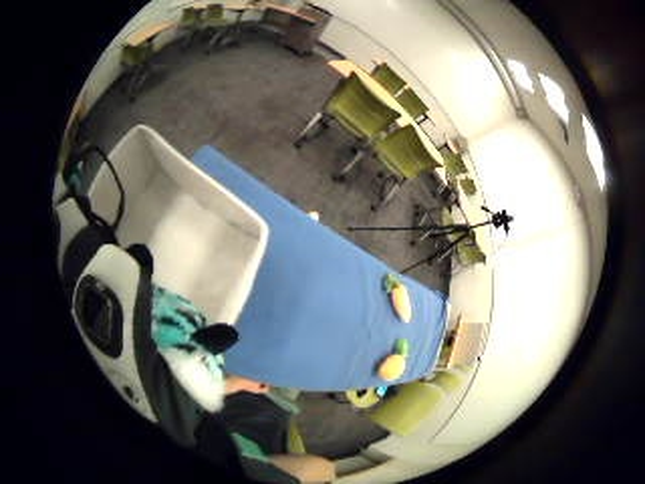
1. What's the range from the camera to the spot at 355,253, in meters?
0.497 m.
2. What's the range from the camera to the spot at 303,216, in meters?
0.422 m.
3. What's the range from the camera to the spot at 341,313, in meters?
0.417 m.
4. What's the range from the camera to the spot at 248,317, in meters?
0.283 m.
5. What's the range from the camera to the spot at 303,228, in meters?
0.412 m.
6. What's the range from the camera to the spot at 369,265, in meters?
0.522 m.
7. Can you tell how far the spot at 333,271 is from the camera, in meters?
0.433 m.
